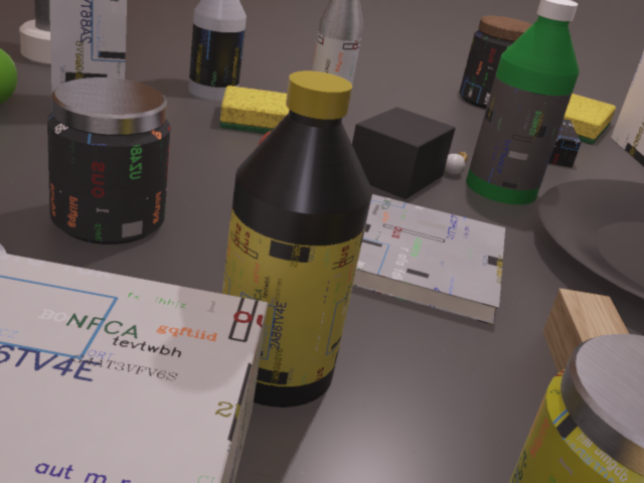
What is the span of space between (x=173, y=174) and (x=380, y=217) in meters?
0.184

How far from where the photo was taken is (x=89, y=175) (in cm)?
47.7

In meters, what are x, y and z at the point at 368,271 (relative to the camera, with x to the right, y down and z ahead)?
(0.032, 0.021, 0.508)

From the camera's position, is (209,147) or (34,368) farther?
(209,147)

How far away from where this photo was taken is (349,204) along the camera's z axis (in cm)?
34.7

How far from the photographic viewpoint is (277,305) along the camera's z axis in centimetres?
36.3

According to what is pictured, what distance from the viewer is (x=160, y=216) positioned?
52.8 cm

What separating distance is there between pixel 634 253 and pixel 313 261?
38.0cm

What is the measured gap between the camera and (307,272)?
354mm

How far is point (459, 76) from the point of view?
1.040 metres

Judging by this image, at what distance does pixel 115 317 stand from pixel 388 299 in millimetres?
232

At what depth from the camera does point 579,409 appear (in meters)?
0.282

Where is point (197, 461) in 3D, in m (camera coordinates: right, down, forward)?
(-0.045, 0.079, 0.259)

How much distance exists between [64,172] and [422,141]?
30.8cm

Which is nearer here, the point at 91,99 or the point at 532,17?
the point at 91,99

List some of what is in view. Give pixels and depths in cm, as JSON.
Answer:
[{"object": "jar", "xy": [108, 159], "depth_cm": 47.2}, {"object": "bottle", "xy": [526, 109], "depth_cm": 63.9}]

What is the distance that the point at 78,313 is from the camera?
0.321 m
